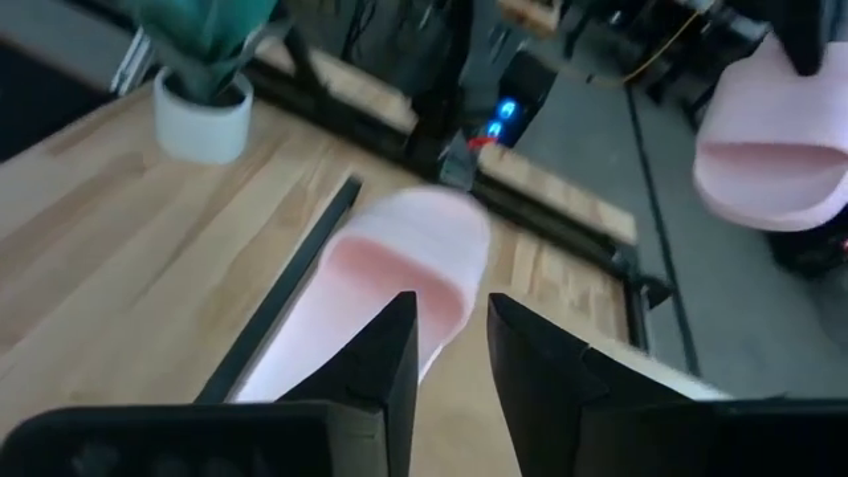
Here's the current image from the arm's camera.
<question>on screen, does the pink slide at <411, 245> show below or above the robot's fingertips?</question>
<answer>Above</answer>
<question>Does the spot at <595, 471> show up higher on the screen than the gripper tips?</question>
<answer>No</answer>
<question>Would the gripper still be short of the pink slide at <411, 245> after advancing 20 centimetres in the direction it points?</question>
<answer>No</answer>
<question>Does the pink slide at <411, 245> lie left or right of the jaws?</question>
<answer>Left</answer>
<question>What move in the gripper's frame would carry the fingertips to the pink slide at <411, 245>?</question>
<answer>Left: 1.7 centimetres, down: 4.0 centimetres, forward: 14.4 centimetres</answer>
